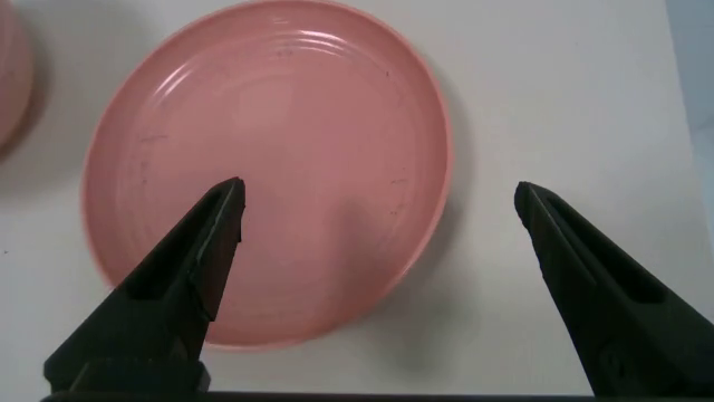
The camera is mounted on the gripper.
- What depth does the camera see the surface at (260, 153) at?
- It's about 7.8 inches away.
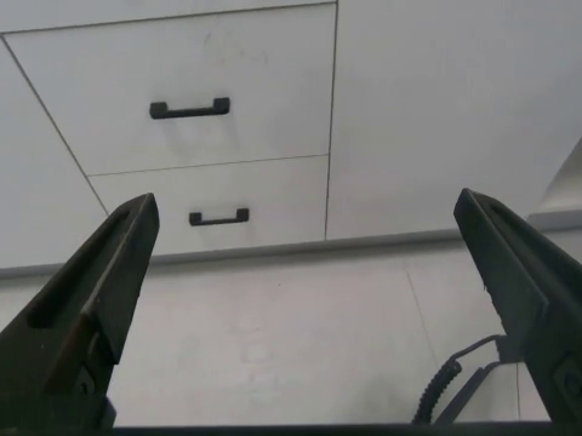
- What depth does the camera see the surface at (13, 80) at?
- It's about 17.9 inches away.
